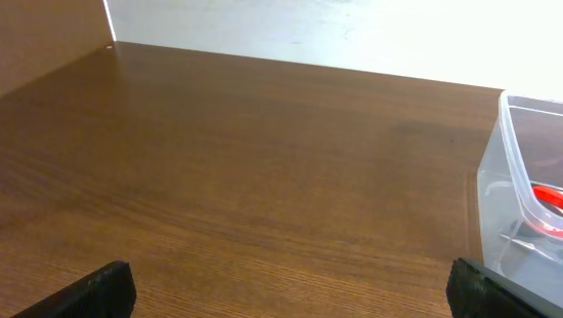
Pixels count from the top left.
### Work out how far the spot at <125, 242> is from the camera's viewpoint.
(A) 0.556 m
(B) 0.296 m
(B)

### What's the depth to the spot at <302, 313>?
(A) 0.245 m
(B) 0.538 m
(A)

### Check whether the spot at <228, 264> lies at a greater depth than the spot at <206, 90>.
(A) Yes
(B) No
(B)

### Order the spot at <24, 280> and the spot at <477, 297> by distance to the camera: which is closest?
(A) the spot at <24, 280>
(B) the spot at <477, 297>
(B)

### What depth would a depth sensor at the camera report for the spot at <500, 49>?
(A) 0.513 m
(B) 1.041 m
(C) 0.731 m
(A)

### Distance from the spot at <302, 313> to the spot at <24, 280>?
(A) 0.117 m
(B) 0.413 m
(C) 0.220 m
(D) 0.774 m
(C)

